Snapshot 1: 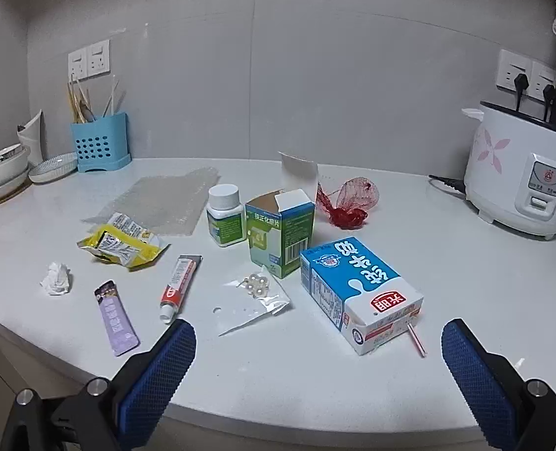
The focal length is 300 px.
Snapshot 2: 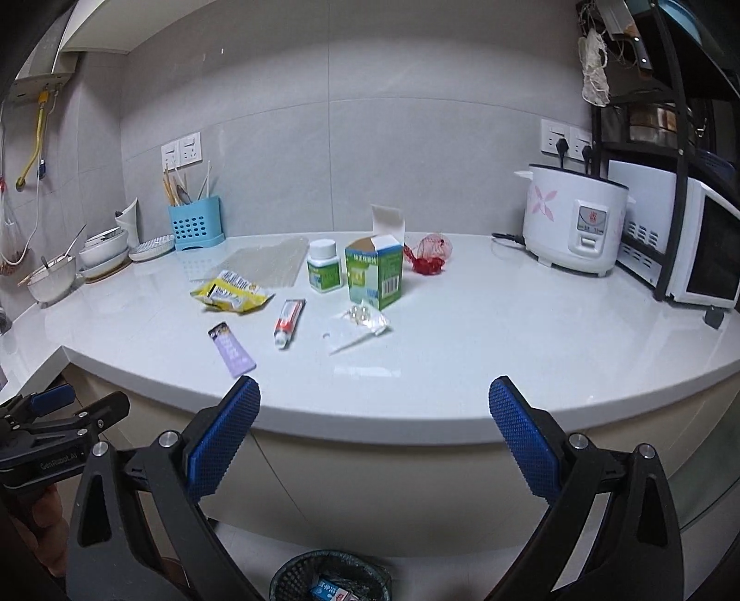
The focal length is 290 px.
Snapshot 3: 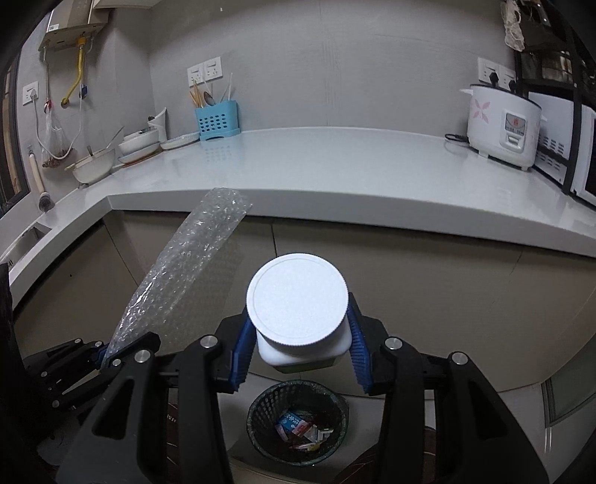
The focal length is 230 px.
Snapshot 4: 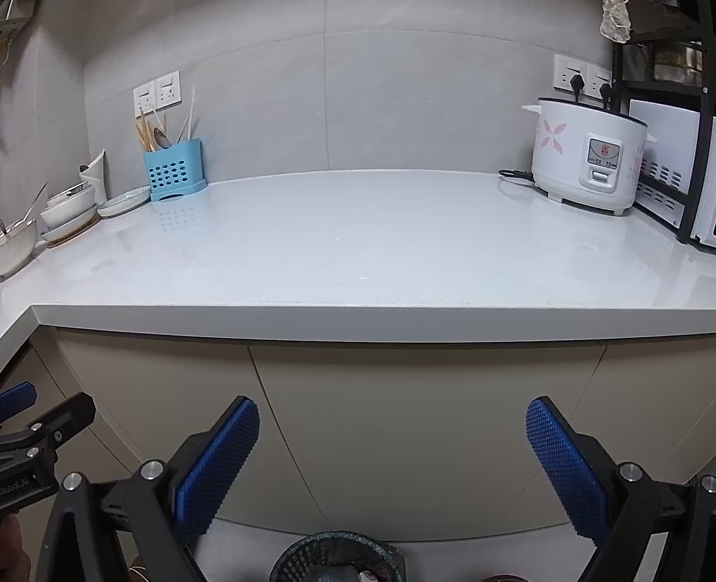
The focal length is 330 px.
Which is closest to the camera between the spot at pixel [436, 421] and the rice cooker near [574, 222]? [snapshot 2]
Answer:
the spot at pixel [436, 421]
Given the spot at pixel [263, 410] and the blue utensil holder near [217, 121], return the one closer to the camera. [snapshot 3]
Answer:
the spot at pixel [263, 410]
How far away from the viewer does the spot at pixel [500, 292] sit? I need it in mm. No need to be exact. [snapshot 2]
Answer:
389 mm
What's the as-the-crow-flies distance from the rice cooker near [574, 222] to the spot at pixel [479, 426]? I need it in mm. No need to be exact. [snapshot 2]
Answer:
407 mm
